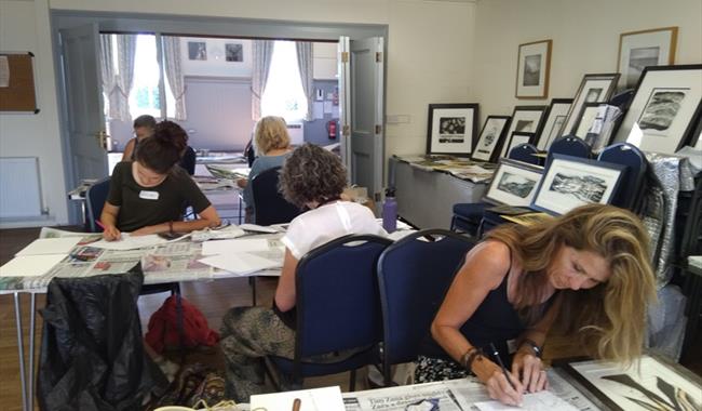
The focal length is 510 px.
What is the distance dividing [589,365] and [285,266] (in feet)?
3.14

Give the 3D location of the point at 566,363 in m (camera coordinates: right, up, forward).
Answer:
(0.52, -0.38, 1.25)

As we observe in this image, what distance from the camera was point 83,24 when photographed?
4898 millimetres

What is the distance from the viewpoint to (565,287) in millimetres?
1316

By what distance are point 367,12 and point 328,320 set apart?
444 cm

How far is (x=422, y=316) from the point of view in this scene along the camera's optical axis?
1.75 m

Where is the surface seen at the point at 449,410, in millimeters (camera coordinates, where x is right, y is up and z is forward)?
(209, -433, 1089)

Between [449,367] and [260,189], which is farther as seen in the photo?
[260,189]

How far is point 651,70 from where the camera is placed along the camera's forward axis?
3.36 meters

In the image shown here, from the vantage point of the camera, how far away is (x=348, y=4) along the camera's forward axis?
5.36m

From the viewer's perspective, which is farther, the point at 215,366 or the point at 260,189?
the point at 260,189

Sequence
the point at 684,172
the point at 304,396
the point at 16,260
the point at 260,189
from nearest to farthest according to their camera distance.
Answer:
the point at 304,396, the point at 16,260, the point at 684,172, the point at 260,189

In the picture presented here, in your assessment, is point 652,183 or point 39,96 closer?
point 652,183

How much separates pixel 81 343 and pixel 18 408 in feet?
2.37

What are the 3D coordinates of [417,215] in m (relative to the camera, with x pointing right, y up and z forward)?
(0.68, -0.11, 5.30)

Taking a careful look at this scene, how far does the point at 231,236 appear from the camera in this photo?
2.42 metres

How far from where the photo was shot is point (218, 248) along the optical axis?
2244 millimetres

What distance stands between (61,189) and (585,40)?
510 centimetres

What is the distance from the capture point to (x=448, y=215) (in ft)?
15.3

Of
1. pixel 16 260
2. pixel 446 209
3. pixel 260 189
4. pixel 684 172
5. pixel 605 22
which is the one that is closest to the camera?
pixel 16 260

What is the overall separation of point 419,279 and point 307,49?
764 cm

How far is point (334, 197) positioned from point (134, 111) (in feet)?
25.0

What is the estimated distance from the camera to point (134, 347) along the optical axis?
1941mm
